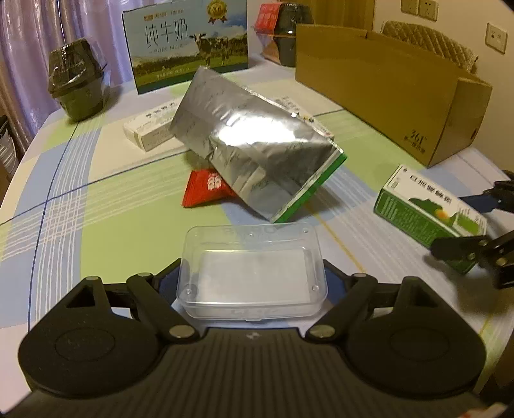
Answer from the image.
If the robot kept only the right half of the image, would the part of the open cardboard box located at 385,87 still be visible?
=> yes
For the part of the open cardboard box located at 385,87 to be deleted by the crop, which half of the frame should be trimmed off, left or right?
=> right
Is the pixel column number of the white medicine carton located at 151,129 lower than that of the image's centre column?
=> yes
